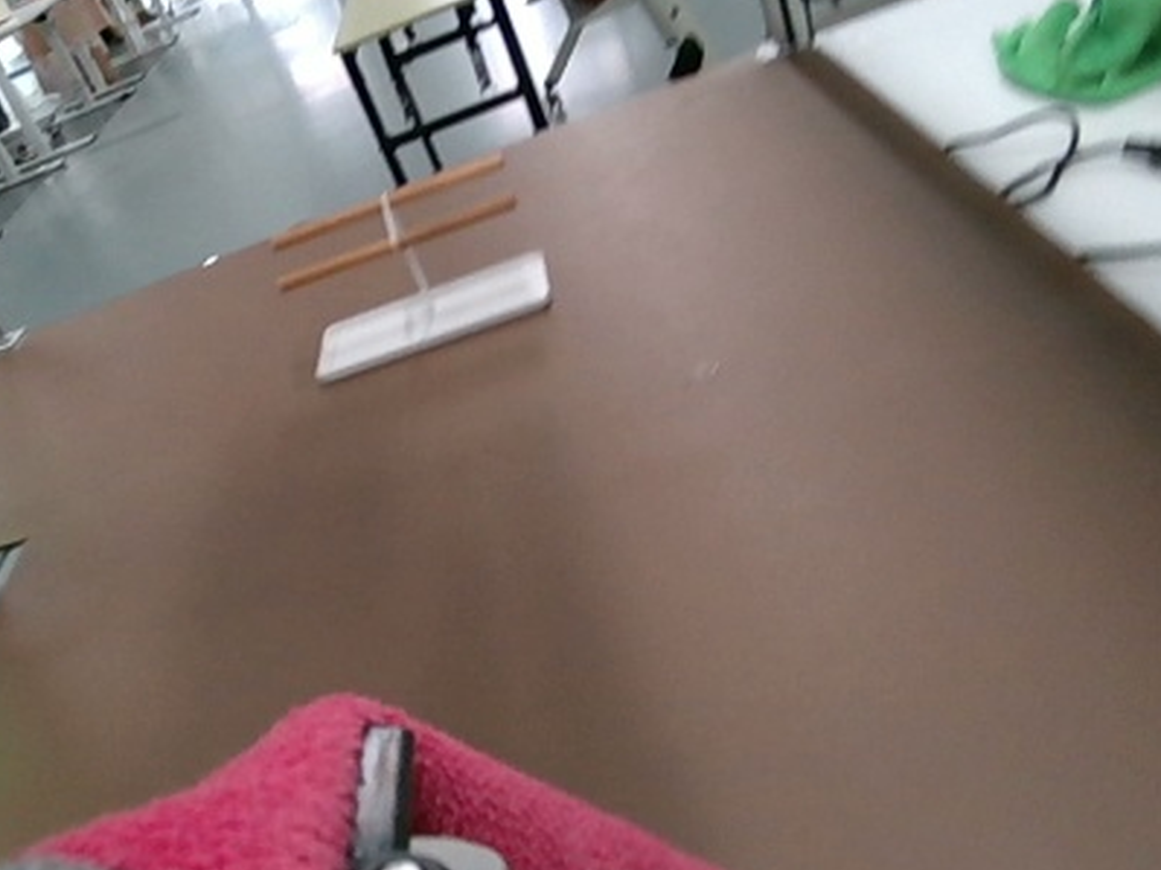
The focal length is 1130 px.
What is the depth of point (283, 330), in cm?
125.6
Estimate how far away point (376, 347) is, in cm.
111.6
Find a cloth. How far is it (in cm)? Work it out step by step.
Pixel: (1098, 53)
Endpoints: (1085, 9), (1117, 96)
Span in pixels = √((1117 - 1085)² + (96 - 9)²) = 93 px
True span ≈ 8.8 cm
Distance = focal length · true span / span in pixels = 1130 · 8.8 / 93 = 106.9 cm
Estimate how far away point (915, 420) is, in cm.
73.8
